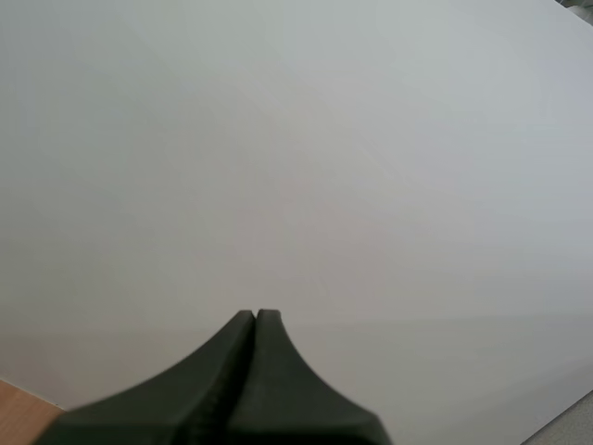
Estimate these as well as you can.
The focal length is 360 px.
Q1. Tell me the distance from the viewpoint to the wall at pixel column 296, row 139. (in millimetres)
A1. 377

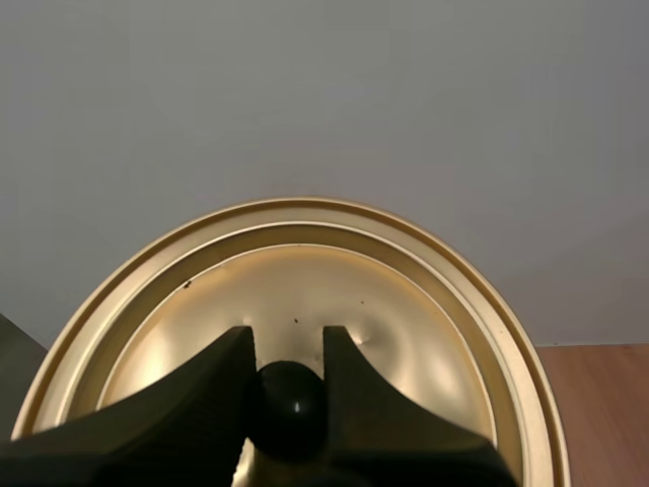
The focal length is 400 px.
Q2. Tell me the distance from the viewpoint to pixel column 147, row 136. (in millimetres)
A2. 267

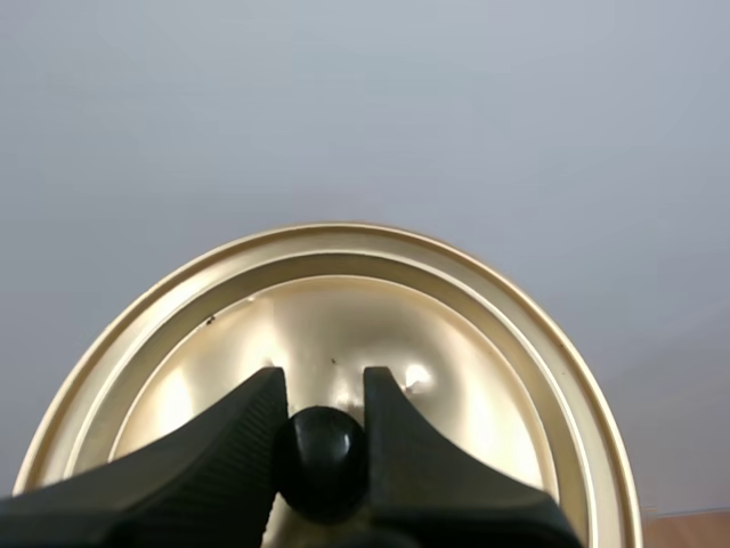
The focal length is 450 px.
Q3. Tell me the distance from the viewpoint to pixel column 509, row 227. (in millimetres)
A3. 352

